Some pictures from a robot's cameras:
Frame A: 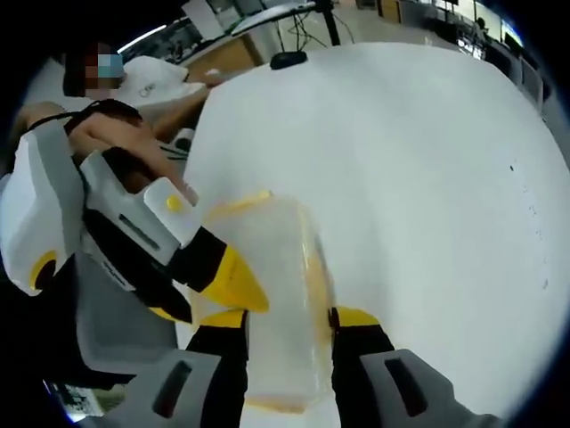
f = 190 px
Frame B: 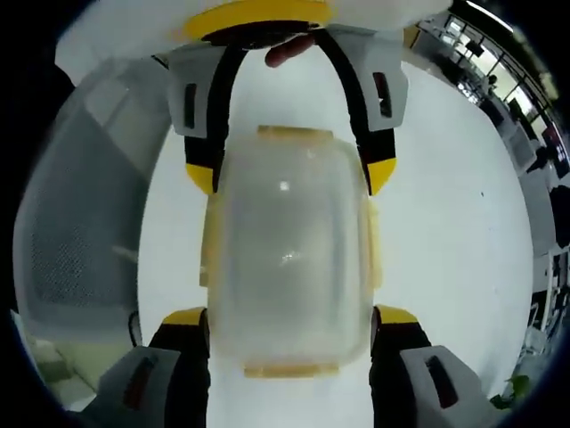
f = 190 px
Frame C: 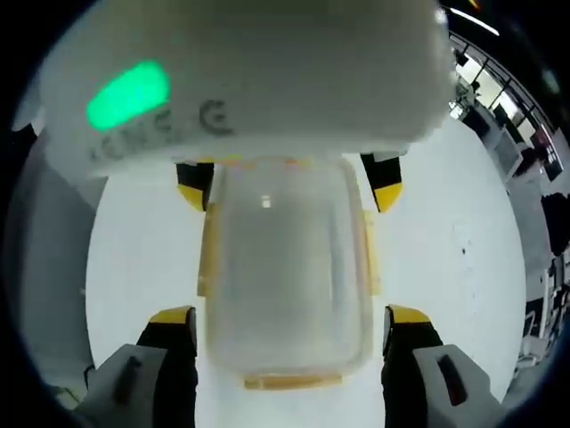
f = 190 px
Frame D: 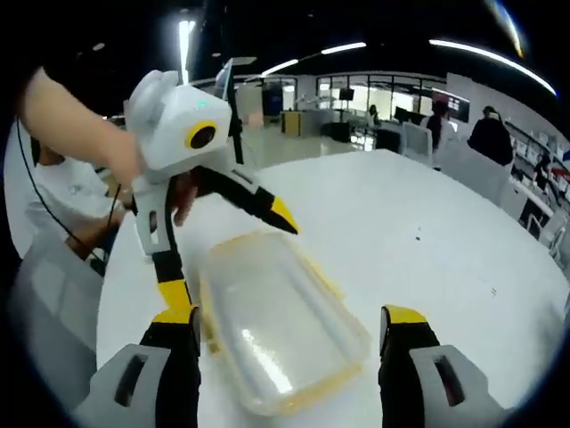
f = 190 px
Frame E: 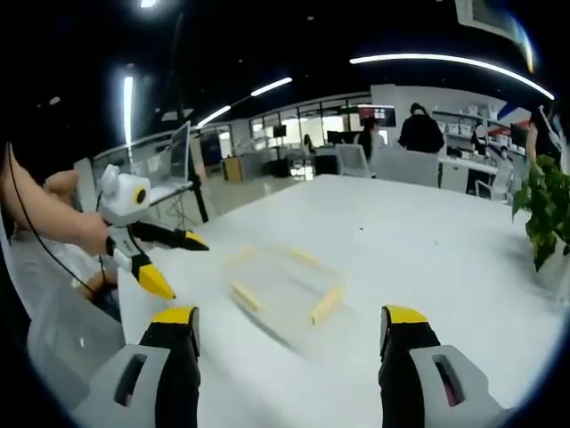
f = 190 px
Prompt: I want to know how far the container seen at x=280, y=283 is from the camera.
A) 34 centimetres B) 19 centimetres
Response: A)

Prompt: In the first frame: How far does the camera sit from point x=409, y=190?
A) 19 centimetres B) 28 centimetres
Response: A)

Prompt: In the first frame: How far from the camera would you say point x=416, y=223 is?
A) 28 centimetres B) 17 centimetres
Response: B)

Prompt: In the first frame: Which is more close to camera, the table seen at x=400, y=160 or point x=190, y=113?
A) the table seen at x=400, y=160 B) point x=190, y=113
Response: A)

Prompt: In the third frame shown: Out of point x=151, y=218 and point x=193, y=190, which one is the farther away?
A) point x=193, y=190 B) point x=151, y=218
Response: B)

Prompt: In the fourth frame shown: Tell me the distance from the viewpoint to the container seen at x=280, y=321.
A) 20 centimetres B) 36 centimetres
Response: A)

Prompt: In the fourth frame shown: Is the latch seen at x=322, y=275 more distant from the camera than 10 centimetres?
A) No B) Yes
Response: B)

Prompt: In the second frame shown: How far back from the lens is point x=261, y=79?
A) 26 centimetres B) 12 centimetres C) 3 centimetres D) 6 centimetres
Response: A)

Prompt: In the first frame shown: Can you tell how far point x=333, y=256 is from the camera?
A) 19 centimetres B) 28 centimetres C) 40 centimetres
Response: A)

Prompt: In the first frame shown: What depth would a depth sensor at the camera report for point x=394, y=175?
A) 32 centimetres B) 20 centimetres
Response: B)

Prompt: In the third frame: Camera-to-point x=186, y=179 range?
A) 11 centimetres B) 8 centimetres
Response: A)

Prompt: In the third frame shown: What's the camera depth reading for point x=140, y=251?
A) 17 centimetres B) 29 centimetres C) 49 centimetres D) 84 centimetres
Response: A)

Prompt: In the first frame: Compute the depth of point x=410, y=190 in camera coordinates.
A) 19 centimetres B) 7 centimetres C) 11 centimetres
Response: A)

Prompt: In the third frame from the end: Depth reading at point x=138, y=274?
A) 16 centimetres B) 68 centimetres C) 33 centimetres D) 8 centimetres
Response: A)

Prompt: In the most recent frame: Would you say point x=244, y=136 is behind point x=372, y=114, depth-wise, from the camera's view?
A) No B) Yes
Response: B)

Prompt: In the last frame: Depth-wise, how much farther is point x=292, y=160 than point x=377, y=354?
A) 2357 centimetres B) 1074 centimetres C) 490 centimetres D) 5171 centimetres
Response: C)

